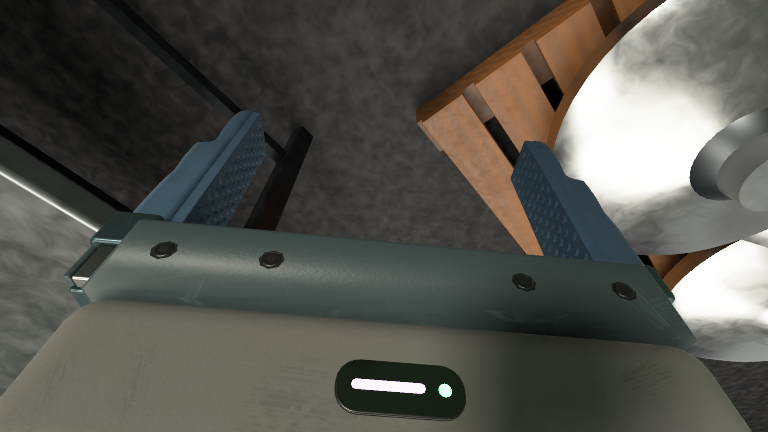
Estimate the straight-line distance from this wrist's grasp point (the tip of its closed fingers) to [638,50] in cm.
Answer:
92.1

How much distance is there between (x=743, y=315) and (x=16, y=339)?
2073 mm

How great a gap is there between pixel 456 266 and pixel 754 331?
1.884 m

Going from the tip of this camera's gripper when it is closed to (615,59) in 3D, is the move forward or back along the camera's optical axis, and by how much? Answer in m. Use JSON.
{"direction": "forward", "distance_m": 0.675}

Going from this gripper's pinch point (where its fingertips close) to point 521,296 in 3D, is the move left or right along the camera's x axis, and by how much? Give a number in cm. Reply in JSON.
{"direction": "right", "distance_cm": 2.3}

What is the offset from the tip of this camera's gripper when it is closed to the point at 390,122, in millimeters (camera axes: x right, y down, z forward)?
(18, -288, 1087)

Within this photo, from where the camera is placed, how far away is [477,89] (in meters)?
1.026

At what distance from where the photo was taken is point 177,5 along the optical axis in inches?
41.29

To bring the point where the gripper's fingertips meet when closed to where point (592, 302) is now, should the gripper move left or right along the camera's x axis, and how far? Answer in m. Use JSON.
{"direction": "right", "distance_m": 0.037}

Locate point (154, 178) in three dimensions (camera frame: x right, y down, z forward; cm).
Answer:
(-89.5, -14.6, 143.0)

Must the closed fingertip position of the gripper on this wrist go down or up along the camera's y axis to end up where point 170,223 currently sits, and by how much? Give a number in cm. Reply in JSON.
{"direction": "down", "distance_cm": 3.2}

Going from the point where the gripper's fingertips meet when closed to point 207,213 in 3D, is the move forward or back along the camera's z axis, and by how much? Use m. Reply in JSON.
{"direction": "back", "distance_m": 0.050}

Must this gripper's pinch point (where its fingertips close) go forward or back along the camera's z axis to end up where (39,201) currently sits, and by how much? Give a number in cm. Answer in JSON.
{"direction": "forward", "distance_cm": 33.3}

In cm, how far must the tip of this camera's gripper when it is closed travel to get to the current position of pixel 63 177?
58.0

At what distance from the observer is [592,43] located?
37.04 inches

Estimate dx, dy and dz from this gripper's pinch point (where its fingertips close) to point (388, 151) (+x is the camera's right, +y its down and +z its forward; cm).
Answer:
(1.3, -20.1, 115.7)

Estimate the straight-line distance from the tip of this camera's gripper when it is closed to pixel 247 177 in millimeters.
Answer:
62

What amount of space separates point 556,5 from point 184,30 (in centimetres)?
107.2

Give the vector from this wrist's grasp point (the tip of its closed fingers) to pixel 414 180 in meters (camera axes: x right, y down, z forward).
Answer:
(0.112, -0.104, 1.230)

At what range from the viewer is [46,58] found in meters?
1.156
